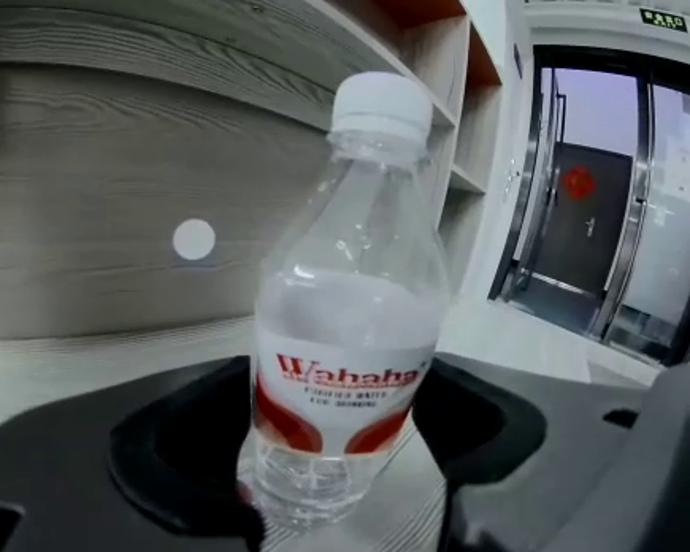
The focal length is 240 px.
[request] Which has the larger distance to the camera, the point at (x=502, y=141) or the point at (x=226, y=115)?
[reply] The point at (x=502, y=141) is further away.
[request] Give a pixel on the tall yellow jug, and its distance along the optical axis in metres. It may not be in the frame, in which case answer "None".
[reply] None
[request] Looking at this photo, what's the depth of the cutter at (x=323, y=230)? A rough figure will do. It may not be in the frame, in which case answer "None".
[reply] None
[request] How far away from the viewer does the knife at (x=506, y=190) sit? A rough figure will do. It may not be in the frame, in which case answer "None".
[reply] None
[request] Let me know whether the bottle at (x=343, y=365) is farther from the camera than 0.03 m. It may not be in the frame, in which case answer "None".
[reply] Yes
